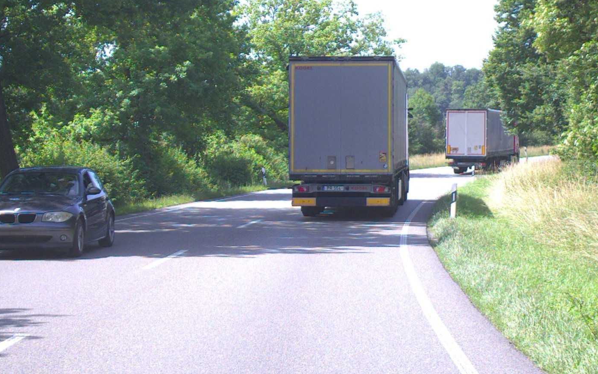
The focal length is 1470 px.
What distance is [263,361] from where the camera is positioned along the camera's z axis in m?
11.3

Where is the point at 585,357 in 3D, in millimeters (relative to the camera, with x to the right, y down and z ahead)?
(2050, 1207, 10515)

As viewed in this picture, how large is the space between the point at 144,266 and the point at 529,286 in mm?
6843

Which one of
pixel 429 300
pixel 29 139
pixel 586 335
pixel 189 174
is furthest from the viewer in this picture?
pixel 189 174

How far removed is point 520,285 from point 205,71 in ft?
122

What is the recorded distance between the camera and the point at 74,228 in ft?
76.8

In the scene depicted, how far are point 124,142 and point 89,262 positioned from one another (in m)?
36.3

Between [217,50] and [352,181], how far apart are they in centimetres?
1537

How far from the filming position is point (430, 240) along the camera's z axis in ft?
90.3

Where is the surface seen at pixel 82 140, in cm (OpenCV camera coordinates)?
(-715, -152, 4861)

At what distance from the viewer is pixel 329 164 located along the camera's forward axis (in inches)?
1367

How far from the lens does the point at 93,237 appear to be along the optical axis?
23.5 metres

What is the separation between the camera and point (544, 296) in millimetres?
14889

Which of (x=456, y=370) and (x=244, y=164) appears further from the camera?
(x=244, y=164)

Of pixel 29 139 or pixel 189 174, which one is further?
pixel 189 174

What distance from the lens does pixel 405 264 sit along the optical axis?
2151 centimetres

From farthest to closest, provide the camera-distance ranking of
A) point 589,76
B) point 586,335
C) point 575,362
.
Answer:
point 589,76 > point 586,335 > point 575,362

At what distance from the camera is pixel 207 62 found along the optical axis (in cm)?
5549

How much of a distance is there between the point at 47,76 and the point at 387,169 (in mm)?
10634

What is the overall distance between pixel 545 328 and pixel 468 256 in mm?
9472

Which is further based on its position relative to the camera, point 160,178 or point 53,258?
point 160,178

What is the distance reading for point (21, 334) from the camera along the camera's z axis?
1280cm

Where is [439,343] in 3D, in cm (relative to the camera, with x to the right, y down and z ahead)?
(119, 131, 1246)
